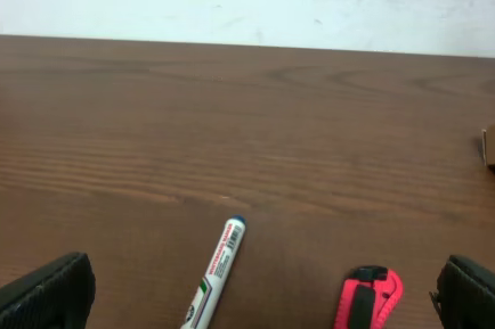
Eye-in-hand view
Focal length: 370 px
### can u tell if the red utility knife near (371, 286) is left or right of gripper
Right.

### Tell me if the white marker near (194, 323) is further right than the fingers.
No.

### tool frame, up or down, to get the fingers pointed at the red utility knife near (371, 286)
Down.

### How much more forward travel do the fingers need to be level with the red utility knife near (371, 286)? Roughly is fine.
About 11 cm.

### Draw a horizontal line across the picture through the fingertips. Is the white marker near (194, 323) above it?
No.

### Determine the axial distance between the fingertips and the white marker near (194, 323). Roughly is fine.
About 8 cm.

